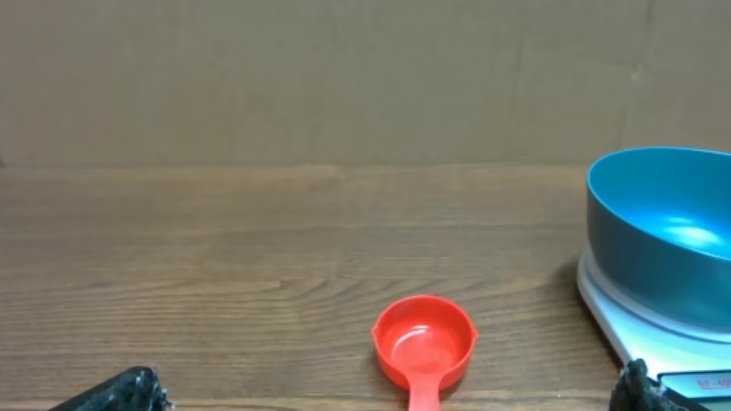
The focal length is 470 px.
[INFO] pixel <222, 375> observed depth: 31 centimeters
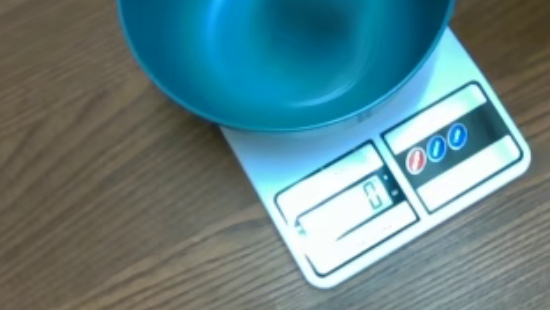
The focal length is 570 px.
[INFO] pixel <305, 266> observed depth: 33 centimeters
